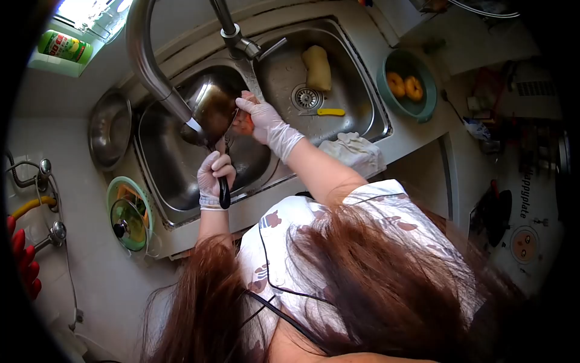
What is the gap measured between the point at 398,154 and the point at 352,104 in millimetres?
244

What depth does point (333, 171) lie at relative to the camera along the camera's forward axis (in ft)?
1.066

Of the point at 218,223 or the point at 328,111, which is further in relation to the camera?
the point at 328,111

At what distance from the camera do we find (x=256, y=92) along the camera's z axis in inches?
18.23

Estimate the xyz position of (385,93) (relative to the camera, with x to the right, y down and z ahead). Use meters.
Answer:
(0.270, -0.229, 0.413)

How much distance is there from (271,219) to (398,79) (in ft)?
1.678

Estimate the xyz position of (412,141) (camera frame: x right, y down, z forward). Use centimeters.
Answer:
(39.4, -11.4, 47.6)

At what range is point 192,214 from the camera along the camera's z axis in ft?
1.722

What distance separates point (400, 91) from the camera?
0.417 meters

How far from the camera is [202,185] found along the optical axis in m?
0.364

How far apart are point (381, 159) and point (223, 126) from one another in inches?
16.52

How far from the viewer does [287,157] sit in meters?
0.359

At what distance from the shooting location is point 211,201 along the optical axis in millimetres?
374

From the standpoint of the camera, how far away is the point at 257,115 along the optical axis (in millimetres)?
349

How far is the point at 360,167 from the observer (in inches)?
19.05

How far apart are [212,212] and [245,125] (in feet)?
0.657

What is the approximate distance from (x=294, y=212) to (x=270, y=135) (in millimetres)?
157

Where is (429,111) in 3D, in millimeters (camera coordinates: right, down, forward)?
(415, -192, 392)

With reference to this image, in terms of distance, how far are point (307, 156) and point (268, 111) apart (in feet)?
0.380
